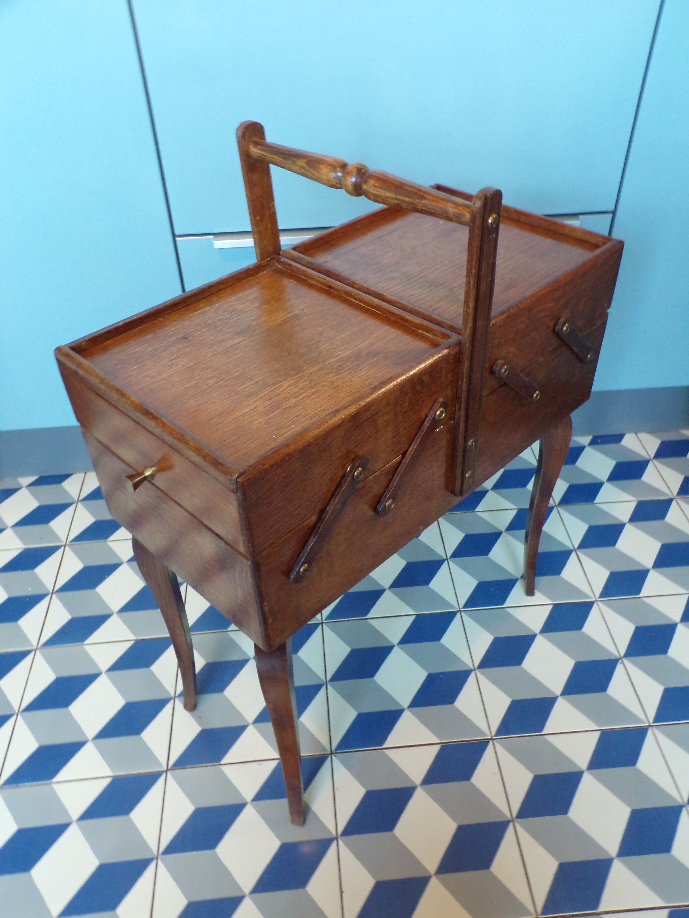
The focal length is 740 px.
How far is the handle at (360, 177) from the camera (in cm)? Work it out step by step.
Opposite edges: (249, 143), (469, 217)
Actual size: about 19.2 cm
Size in pixels = sqrt((469 - 249)^2 + (217 - 143)^2) = 232 px
Depth = focal length * actual size / size in pixels = 740 * 19.2 / 232 = 61.2 cm
